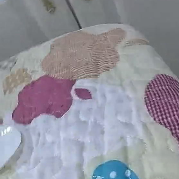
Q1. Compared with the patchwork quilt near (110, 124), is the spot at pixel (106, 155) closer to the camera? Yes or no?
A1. yes

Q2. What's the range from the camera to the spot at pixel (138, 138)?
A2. 0.136 m

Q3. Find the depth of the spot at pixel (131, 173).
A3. 0.117 m

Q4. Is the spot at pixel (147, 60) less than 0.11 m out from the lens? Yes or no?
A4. no

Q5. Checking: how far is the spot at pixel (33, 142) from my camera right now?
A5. 0.162 m

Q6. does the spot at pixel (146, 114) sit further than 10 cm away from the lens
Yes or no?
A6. yes

